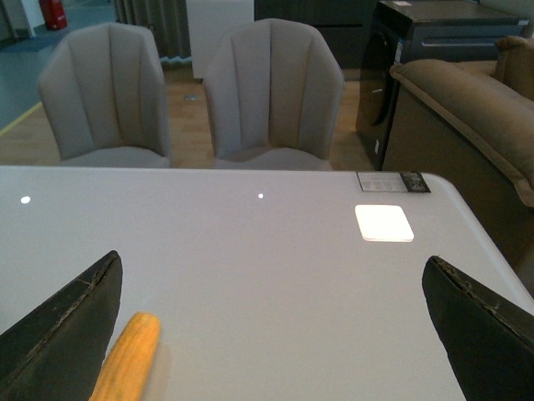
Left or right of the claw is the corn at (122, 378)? left
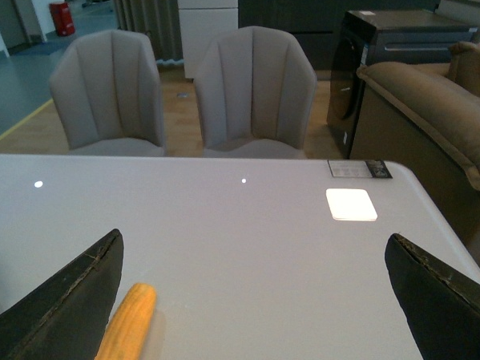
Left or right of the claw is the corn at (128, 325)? left
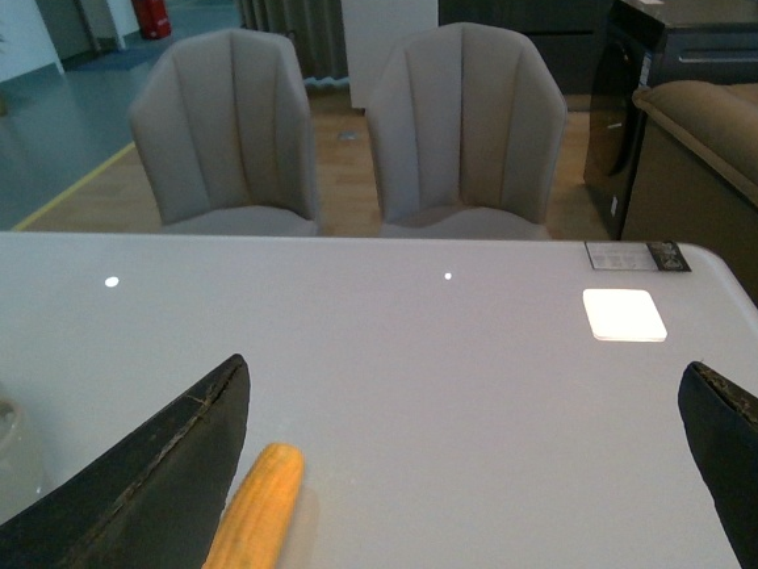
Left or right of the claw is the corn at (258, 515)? left
